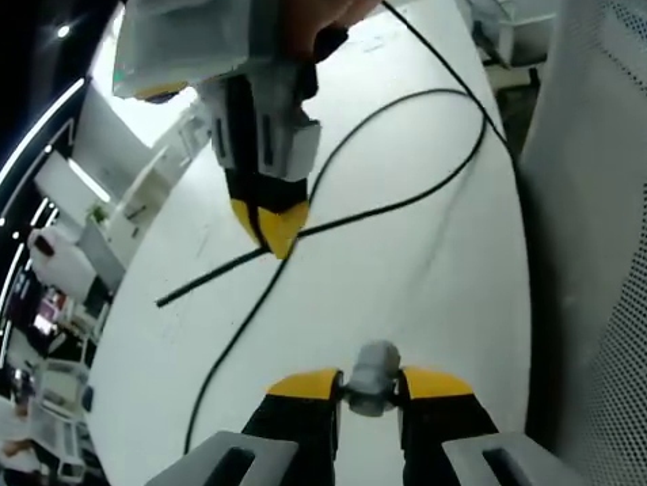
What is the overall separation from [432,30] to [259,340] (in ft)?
3.077

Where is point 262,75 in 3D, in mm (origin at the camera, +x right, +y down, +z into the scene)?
(-33, -81, 122)

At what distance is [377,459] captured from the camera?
17.9cm

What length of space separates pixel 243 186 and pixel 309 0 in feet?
0.390

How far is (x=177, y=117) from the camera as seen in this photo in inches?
107.32

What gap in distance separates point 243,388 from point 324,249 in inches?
7.74

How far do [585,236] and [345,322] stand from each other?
22.8 centimetres

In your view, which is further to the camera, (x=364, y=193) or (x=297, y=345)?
(x=364, y=193)

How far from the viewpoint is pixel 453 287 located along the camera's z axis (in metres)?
0.229

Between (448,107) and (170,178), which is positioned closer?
(448,107)

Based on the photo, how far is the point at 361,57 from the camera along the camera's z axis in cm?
78.8

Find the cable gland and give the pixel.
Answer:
(373, 374)

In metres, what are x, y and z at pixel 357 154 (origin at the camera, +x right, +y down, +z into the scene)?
(0.051, -0.140, 0.435)

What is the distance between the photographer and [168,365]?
41.1cm

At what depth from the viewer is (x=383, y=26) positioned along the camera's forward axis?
100.0 centimetres

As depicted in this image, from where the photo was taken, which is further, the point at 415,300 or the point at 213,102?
the point at 415,300

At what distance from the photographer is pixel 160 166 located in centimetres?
262.6

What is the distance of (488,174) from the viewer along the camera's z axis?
271 millimetres
